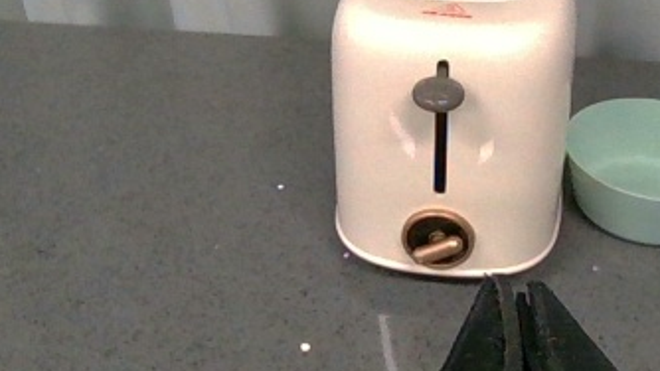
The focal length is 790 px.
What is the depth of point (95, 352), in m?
0.410
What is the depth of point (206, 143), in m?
0.587
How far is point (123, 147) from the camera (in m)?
0.581
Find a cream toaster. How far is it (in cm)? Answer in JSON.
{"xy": [449, 79], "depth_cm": 36.2}
